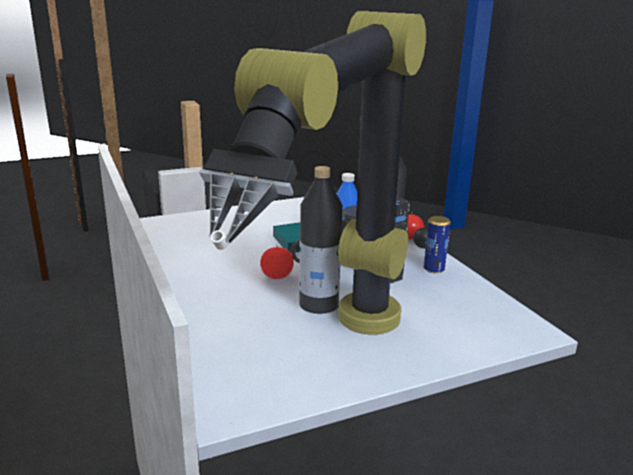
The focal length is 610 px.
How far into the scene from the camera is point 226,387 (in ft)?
3.512

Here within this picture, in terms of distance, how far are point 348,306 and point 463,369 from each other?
10.53 inches

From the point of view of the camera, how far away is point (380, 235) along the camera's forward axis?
117.3cm

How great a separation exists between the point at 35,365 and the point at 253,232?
146.5 cm

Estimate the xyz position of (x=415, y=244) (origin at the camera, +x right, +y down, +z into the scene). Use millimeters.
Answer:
(264, 20, 1618)

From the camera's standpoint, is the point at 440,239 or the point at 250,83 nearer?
the point at 250,83

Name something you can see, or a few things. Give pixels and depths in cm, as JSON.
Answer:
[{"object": "can", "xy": [436, 244], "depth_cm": 145.9}, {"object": "bottle", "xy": [319, 245], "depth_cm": 124.2}]

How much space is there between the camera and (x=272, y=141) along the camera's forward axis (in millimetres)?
777

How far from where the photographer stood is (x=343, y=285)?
1.427m

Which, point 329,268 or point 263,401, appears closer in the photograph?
point 263,401

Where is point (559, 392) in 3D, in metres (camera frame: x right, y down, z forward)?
(0.998, 0.636, 2.504)

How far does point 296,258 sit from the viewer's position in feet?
4.843

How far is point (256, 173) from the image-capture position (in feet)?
2.521

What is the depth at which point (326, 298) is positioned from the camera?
1.294 metres

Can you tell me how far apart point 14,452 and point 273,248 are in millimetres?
1388

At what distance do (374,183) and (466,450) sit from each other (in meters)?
1.430

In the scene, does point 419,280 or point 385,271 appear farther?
point 419,280

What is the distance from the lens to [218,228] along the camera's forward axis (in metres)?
0.751
